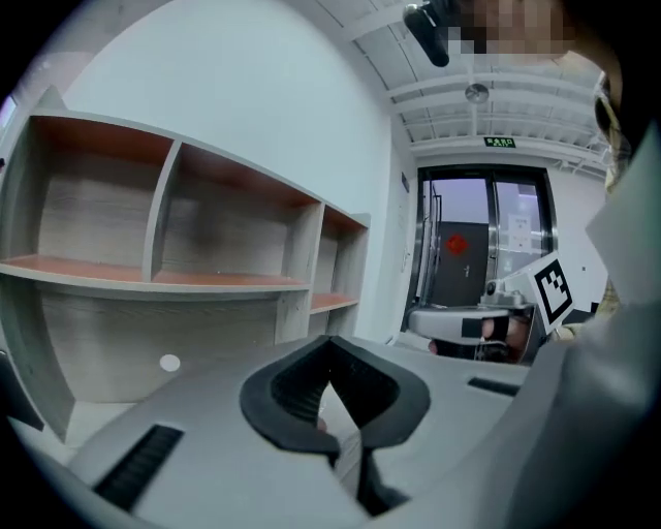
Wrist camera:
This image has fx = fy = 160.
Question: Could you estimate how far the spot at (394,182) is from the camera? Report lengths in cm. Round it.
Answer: ~119 cm

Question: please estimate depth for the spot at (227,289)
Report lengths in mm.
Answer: ~228 mm

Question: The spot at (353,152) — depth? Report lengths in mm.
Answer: ~658 mm

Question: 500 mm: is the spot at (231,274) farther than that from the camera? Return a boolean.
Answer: false

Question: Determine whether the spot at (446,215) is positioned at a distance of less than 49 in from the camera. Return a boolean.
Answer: false

